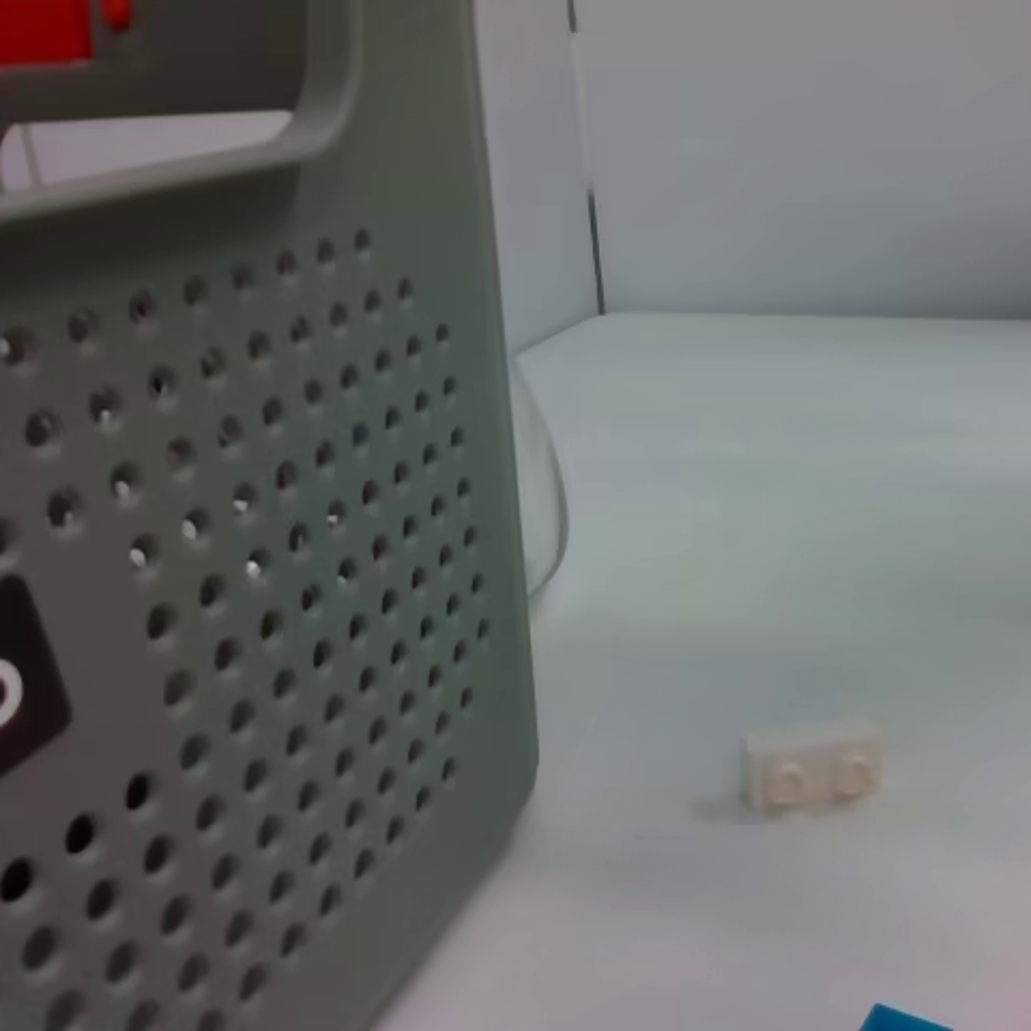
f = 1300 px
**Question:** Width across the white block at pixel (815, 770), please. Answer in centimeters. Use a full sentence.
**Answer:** The estimated width of the white block at pixel (815, 770) is 1.8cm.

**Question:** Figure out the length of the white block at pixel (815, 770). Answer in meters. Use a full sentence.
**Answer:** At full length, the white block at pixel (815, 770) measures close to 0.033m.

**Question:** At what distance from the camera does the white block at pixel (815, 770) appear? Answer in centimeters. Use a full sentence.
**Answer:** The distance between the lens and the white block at pixel (815, 770) is 29.9cm.

